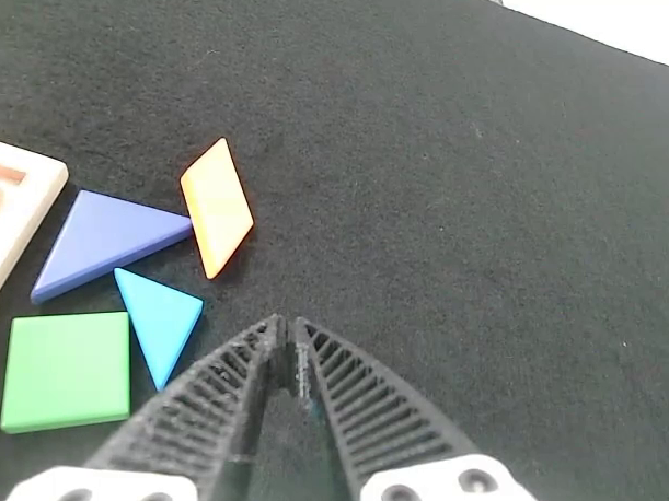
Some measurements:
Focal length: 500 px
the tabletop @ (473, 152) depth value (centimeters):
28.0
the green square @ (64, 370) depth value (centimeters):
16.0
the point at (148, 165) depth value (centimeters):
21.1
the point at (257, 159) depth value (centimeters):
23.1
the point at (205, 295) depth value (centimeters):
19.3
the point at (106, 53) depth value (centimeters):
23.3
